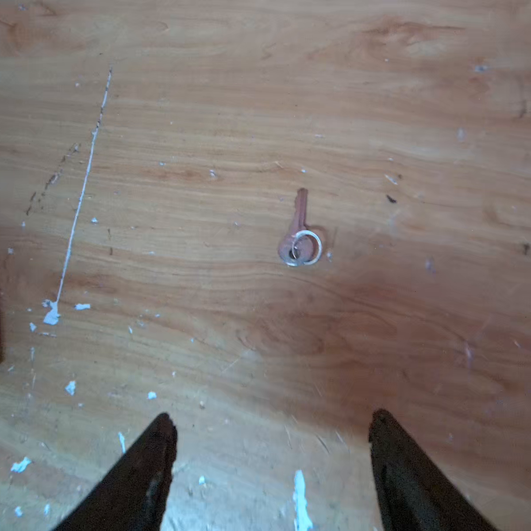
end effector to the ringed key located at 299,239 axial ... 95 mm.
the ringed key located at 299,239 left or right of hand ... Right.
